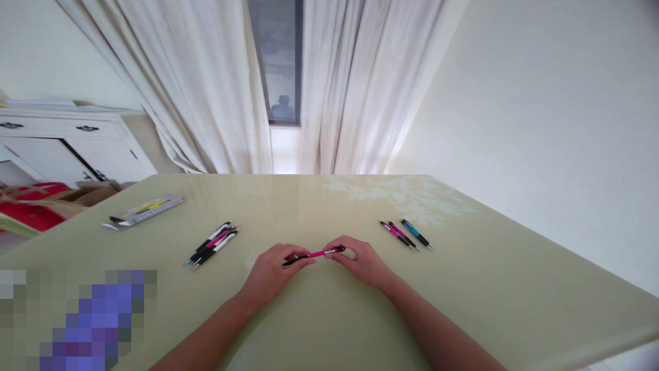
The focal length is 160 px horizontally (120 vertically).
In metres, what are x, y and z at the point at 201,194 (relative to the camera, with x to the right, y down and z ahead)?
(-1.176, 0.174, 1.523)

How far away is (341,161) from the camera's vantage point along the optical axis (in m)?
1.643

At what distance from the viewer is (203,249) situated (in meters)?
0.370

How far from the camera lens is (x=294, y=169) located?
65.69 inches

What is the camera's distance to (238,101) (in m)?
1.102

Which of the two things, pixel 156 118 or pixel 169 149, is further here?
pixel 169 149

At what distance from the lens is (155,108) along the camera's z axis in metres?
0.960

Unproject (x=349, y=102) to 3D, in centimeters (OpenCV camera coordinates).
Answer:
(18.8, -79.9, 123.2)

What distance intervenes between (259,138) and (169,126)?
556mm

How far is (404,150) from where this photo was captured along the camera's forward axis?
166.5 centimetres

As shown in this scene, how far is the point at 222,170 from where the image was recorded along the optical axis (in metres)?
1.413

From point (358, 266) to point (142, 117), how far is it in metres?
1.465

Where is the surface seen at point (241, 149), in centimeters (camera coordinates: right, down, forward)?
(-72.8, -35.4, 139.1)

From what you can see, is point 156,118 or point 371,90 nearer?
point 156,118

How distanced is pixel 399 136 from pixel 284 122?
44.11 inches

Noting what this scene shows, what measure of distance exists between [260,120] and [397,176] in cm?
114.0

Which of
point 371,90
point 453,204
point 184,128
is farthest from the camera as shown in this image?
point 371,90

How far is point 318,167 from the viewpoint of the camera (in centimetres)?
163.7

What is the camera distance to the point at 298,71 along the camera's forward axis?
1250 millimetres

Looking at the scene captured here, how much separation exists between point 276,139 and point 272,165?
0.352 meters

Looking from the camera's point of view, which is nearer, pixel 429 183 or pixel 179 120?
pixel 429 183

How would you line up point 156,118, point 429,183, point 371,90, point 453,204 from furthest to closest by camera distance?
1. point 371,90
2. point 156,118
3. point 429,183
4. point 453,204

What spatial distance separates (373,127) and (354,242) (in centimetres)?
147.3
